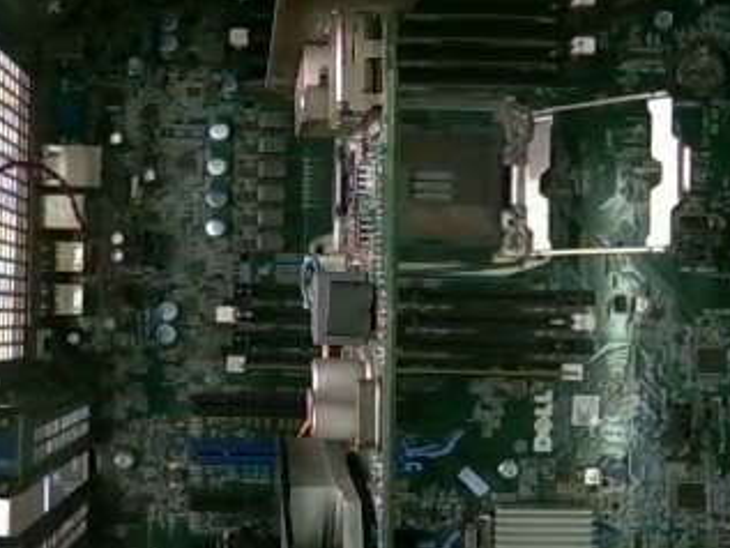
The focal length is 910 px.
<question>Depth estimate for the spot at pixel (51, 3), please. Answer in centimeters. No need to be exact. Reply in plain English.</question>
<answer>32 centimeters or so.</answer>
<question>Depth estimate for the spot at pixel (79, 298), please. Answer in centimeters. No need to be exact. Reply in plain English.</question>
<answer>37 centimeters or so.</answer>
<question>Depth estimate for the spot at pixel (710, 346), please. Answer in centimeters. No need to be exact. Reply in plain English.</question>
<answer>40 centimeters or so.</answer>
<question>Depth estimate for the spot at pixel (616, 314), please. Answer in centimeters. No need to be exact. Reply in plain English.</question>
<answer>40 centimeters or so.</answer>
